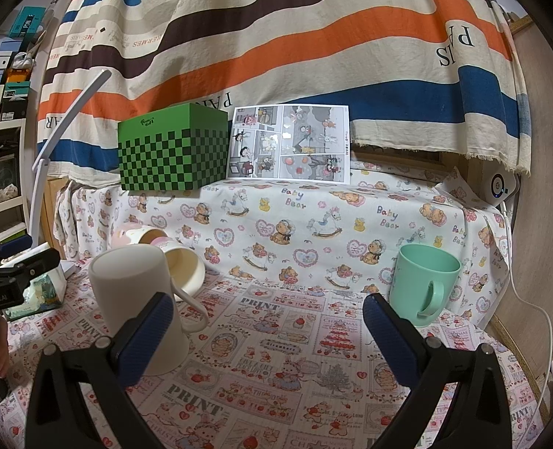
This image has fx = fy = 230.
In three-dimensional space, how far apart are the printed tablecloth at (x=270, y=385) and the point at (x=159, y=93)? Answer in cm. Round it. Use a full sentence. The actual distance between the printed tablecloth at (x=270, y=385) and the point at (x=159, y=93) is close to 51 centimetres.
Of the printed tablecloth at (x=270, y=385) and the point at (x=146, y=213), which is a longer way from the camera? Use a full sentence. As for the printed tablecloth at (x=270, y=385) and the point at (x=146, y=213), the farther away is the point at (x=146, y=213).
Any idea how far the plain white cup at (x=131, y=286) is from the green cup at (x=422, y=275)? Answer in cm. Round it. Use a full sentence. Taking depth into account, the plain white cup at (x=131, y=286) and the green cup at (x=422, y=275) are 28 centimetres apart.
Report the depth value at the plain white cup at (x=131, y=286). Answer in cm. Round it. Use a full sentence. The camera sees the plain white cup at (x=131, y=286) at a depth of 14 centimetres.
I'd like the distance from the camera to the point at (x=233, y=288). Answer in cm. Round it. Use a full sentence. The estimated depth of the point at (x=233, y=288) from the camera is 33 centimetres.
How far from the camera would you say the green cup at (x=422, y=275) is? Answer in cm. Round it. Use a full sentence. Relative to the camera, the green cup at (x=422, y=275) sits at a depth of 21 centimetres.
